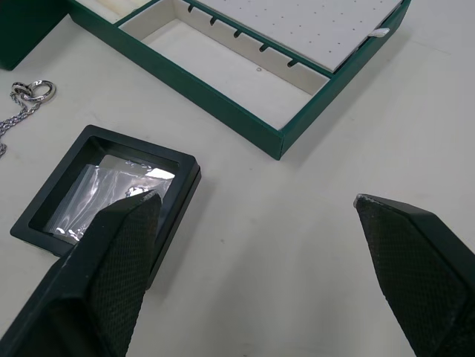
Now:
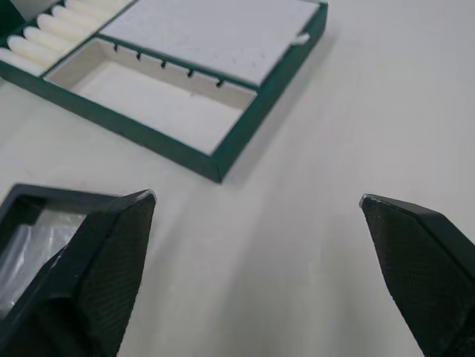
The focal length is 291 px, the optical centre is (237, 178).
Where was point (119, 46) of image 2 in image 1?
[194, 7]
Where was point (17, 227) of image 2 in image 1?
[86, 165]
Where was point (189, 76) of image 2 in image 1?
[261, 50]
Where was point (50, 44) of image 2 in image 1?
out of view
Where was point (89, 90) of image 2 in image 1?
[157, 45]
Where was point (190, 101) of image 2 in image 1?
[257, 75]
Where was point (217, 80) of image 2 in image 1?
[289, 59]
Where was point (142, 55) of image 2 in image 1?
[217, 20]
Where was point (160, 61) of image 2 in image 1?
[234, 29]
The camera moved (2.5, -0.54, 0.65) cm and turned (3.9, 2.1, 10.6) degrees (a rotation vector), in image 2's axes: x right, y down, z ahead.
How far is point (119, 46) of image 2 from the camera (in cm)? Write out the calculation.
Same point in image 1: (194, 7)
Lens distortion: small
Without the rotation = (194, 7) rotated by (-3.9, -2.1, -10.6) degrees = (157, 43)
Parallax in x = 157 - 119 = 38 px
Pixels from centre = 157 - 237 = -80 px
Depth = (focal length * move right - pixels from centre * move ahead) / parallax = (291 * 2.5 - (-80) * 0.65) / 38 = (727.5 - (-52)) / 38 = 779.5 / 38 = 20.5 cm
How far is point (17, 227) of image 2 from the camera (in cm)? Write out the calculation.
Same point in image 1: (86, 165)
Lens distortion: small
Without the rotation = (86, 165) rotated by (-3.9, -2.1, -10.6) degrees = (74, 214)
Parallax in x = 74 - 17 = 57 px
Pixels from centre = 74 - 237 = -163 px
Depth = (focal length * move right - pixels from centre * move ahead) / parallax = (291 * 2.5 - (-163) * 0.65) / 57 = (727.5 - (-105.95)) / 57 = 833.45 / 57 = 14.6 cm
